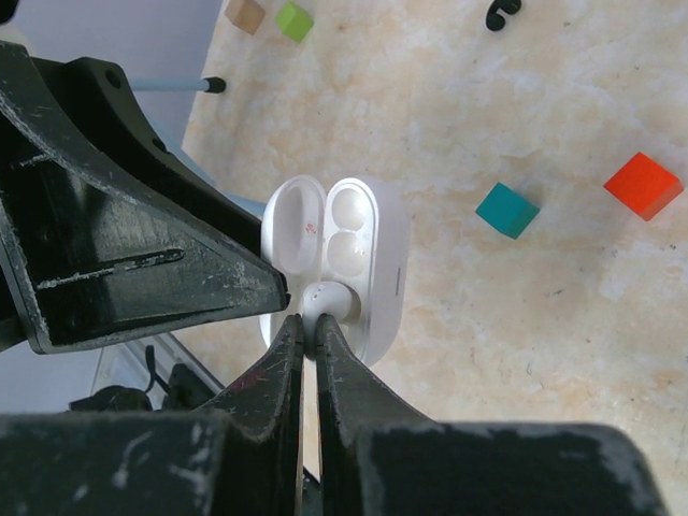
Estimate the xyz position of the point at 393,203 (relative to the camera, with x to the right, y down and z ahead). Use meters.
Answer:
(0.016, -0.017, 0.149)

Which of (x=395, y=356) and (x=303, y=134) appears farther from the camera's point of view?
(x=303, y=134)

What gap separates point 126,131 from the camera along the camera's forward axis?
17.1 cm

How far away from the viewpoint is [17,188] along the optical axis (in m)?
0.14

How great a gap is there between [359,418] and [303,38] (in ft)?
1.59

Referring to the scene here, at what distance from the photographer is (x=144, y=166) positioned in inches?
6.77

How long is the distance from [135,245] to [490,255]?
0.810ft

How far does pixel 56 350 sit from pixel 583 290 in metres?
0.28

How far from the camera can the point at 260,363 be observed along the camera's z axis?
10.1 cm

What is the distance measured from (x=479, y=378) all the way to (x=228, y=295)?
23.1 cm

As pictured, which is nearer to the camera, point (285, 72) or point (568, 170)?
point (568, 170)

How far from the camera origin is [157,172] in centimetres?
17.2

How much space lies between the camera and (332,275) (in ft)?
0.51

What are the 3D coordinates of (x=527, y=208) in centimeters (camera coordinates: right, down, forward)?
(11.5, -3.1, 29.6)

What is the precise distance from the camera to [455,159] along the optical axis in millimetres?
354

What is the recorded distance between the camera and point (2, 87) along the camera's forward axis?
131 mm

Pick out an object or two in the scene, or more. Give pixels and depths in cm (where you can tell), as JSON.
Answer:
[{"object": "case", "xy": [375, 258], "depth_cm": 14.6}, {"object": "glossy white earbud", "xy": [330, 300], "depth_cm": 14.5}, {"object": "red cube", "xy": [643, 184], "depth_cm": 25.1}, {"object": "black earbud", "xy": [496, 20]}]

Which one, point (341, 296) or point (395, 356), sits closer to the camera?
point (341, 296)
